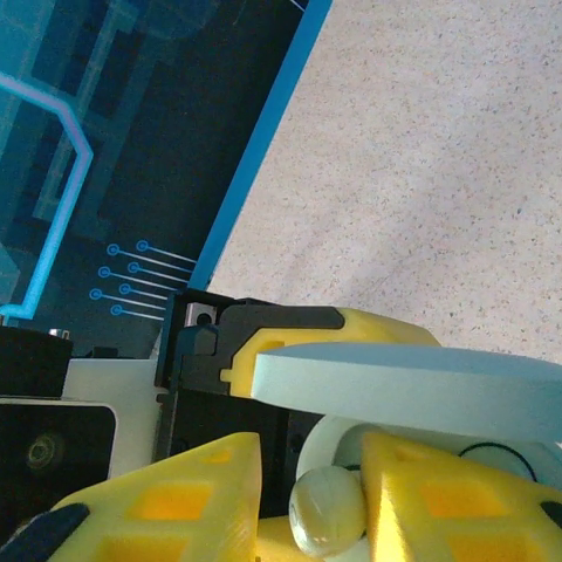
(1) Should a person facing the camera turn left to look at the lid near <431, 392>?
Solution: yes
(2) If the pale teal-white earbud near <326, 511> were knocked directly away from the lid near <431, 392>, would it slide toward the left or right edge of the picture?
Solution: left
